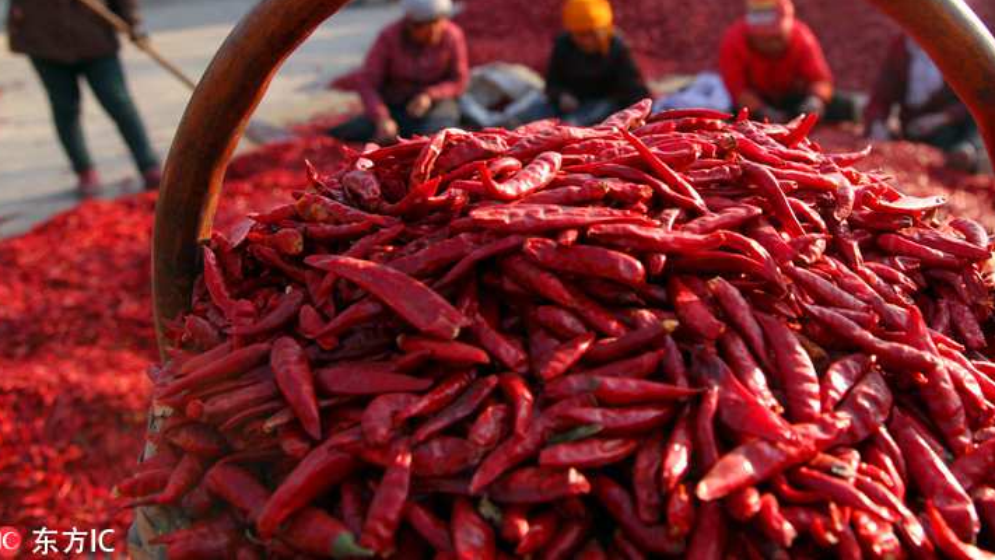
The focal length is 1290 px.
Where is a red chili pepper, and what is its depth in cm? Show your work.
Position in the image: (549, 217)
Edge pixels: (469, 217), (645, 217)
Apparent span = 645 - 469 = 176 px
Real span ≈ 7.5 cm
Distance = focal length * real span / apparent span = 1290 * 7.5 / 176 = 55.0 cm
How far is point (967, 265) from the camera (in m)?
0.573
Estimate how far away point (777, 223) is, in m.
0.564
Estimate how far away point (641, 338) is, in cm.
54.2
